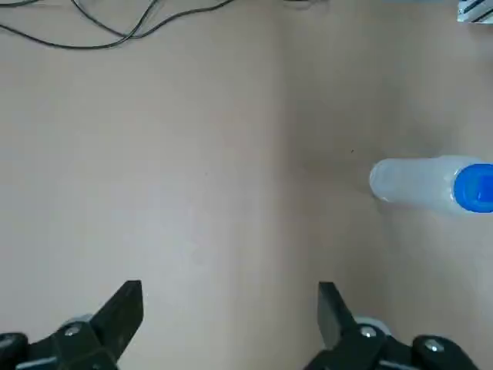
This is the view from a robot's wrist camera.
Please say distance from gripper finger tip until the bottle at pixel column 454, row 184. [metres] Format: JSON
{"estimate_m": 0.355}
The blue cap at pixel column 473, row 186: still ahead of the fingertips after they advance 0.5 meters in the direction they face? Format: JSON
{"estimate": false}
Relative to my fingertips, how far to the side is the blue cap at pixel column 473, row 186 (metres)? Format: JSON Use signs: + is right.
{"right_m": 0.278}
For pointing straight at the blue cap at pixel column 473, row 186, is the needed shift up or down in the camera frame? Format: JSON
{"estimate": "up"}
